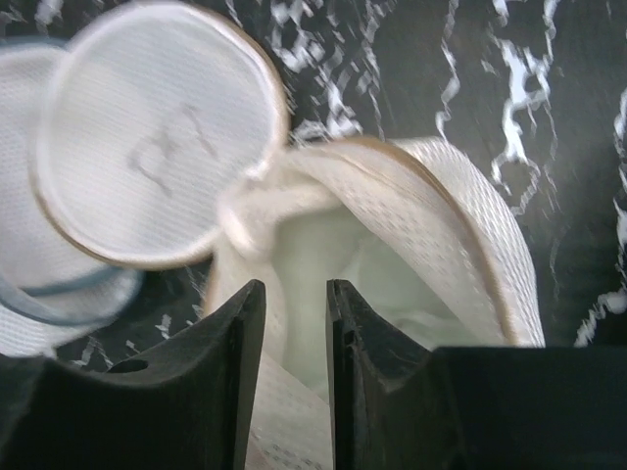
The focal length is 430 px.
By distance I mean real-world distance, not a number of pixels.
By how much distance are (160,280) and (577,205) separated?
0.842 ft

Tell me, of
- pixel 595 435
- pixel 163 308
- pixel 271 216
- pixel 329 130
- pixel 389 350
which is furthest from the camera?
pixel 163 308

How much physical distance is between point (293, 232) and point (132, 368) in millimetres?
127

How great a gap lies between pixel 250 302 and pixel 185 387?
6.3 centimetres

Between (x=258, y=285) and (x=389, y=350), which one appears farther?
(x=258, y=285)

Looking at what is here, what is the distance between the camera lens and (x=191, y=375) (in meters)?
0.07

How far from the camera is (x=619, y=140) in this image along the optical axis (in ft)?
0.71

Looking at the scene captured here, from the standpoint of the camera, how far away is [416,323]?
229mm

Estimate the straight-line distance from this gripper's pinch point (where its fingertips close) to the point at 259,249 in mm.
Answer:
45

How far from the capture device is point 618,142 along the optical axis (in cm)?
21.7

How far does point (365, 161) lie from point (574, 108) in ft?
0.45

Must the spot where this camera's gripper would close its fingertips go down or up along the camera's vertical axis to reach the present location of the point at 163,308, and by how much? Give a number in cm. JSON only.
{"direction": "down", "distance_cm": 3.1}

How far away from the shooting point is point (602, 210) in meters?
0.22

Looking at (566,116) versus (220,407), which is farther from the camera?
(566,116)

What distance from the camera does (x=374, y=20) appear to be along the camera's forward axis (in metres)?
0.25

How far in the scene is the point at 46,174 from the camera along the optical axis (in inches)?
10.49

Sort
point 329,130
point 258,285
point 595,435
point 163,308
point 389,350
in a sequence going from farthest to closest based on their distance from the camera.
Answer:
point 163,308
point 329,130
point 258,285
point 389,350
point 595,435

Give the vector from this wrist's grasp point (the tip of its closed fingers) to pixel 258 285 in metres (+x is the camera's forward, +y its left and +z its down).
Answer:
(0.002, 0.013, -0.001)

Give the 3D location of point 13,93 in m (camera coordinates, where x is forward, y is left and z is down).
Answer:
(0.268, 0.190, -0.089)

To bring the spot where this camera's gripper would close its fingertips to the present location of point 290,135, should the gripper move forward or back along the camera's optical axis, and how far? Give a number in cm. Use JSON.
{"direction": "forward", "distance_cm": 11.2}

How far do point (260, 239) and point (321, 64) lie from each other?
12.7cm

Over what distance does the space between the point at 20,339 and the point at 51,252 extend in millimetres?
55

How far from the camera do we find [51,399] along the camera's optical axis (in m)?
0.04

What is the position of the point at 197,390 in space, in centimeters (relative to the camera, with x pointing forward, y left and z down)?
(6.9, 1.9, 2.5)

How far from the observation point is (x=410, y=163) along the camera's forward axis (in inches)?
6.36

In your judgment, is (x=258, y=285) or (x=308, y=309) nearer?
(x=258, y=285)

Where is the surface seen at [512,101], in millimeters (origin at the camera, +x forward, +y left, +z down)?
(229, -109, -73)
